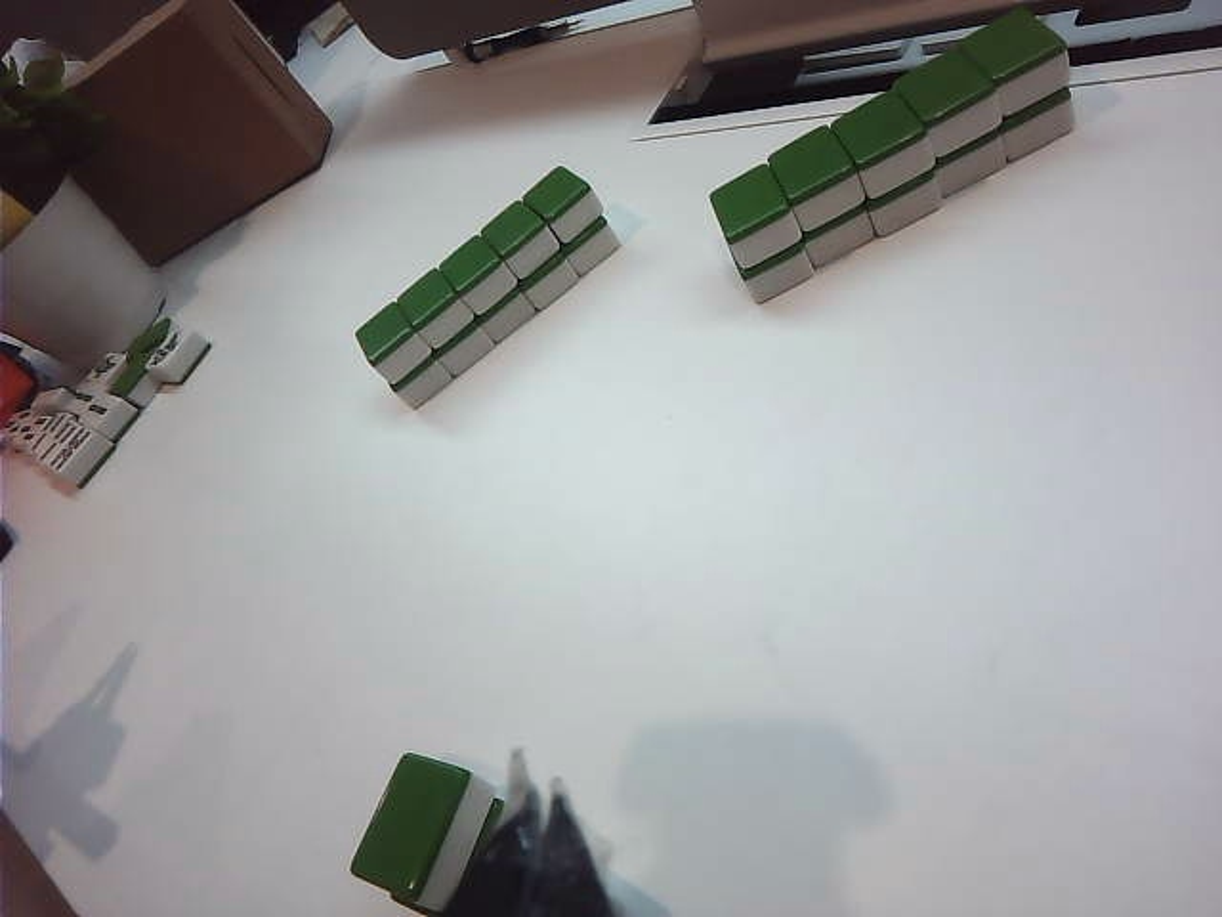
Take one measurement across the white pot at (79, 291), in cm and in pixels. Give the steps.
True size ≈ 13.1 cm
Edge pixels: (23, 341), (121, 236)
Size in the image = √((121 − 23)² + (341 − 236)²) = 144 px
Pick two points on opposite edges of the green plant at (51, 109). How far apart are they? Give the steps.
True size ≈ 12.7 cm
Edge pixels: (51, 58), (51, 193)
Size in the image = 193 − 58 = 135 px
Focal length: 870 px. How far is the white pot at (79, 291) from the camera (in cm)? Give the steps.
Distance from the camera = focal length × true size / size in the image = 870 × 13.1 / 144 = 79.1 cm
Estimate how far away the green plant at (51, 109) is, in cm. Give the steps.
Distance from the camera = focal length × true size / size in the image = 870 × 12.7 / 135 = 81.8 cm
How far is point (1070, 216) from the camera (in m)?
0.375
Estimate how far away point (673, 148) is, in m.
0.570
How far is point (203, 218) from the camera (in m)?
0.905
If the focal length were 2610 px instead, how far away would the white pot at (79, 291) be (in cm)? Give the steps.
Distance from the camera = focal length × true size / size in the image = 2610 × 13.1 / 144 = 237.4 cm
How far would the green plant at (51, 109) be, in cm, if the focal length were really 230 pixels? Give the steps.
Distance from the camera = focal length × true size / size in the image = 230 × 12.7 / 135 = 21.6 cm
